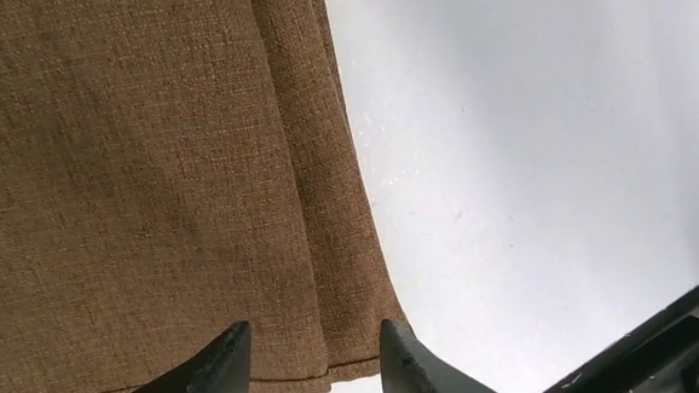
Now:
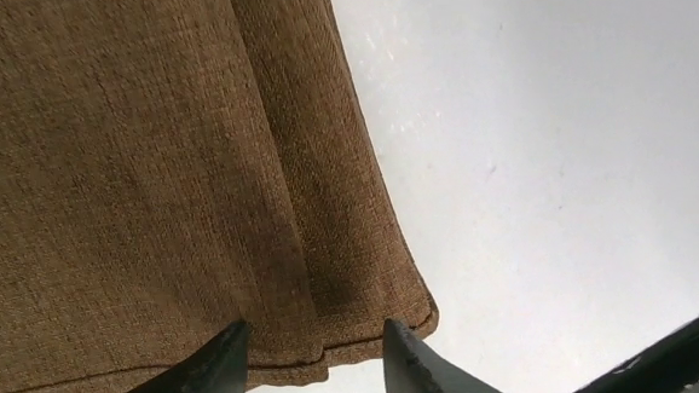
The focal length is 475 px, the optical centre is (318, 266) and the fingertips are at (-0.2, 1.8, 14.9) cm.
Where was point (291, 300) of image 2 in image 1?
[306, 325]
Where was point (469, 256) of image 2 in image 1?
[442, 284]
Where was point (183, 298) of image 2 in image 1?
[217, 323]
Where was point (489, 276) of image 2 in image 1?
[458, 300]
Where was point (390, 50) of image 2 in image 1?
[382, 124]
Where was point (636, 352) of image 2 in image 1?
[578, 366]
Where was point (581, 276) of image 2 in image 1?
[530, 301]
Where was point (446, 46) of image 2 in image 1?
[423, 122]
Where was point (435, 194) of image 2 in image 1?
[416, 234]
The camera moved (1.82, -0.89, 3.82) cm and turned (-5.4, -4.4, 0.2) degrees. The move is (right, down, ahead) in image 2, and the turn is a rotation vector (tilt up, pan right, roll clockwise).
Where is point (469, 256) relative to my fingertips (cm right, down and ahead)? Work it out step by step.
Match in image 1: (442, 284)
Lens distortion: small
Corrected for the turn = (442, 284) rotated by (5.4, 4.4, -0.2) degrees = (482, 239)
Shift in y = 239 − 256 = -17 px
Pixels from centre = 239 − 266 = -27 px
Depth = (focal length × move down − pixels from centre × move ahead) ÷ shift = (475 × (-0.89) − (-27) × 3.82) ÷ (-17) = (-422.75 − (-103.14)) ÷ (-17) = -319.61 ÷ (-17) = 18.8 cm
Right of the camera = (x − centre x) × depth ÷ focal length = (469 − 318) × 18.8 ÷ 475 = 6.0 cm
Down from the camera = (y − centre y) × depth ÷ focal length = (256 − 266) × 18.8 ÷ 475 = -0.4 cm
From the fingertips = (right, down, depth) − fingertips = (6.0, -0.4, 18.8) − (-0.2, 1.8, 14.9) = (6.2, -2.2, 3.9) cm
Between the fingers? no
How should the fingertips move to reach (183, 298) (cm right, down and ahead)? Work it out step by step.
Match in image 1: (217, 323)
Lens distortion: small
Corrected for the turn = (217, 323) rotated by (5.4, 4.4, -0.2) degrees = (255, 278)
Shift in x = 255 − 183 = 72 px
Pixels from centre = 255 − 318 = -63 px
Depth = (focal length × move right − pixels from centre × move ahead) ÷ shift = (475 × 1.82 − (-63) × 3.82) ÷ 72 = (864.5 − (-240.66)) ÷ 72 = 1105.16 ÷ 72 = 15.3 cm
Right of the camera = (x − centre x) × depth ÷ focal length = (183 − 318) × 15.3 ÷ 475 = -4.3 cm
Down from the camera = (y − centre y) × depth ÷ focal length = (298 − 266) × 15.3 ÷ 475 = 1.0 cm
From the fingertips = (right, down, depth) − fingertips = (-4.3, 1.0, 15.3) − (-0.2, 1.8, 14.9) = (-4.1, -0.8, 0.4) cm
Between the fingers? maybe
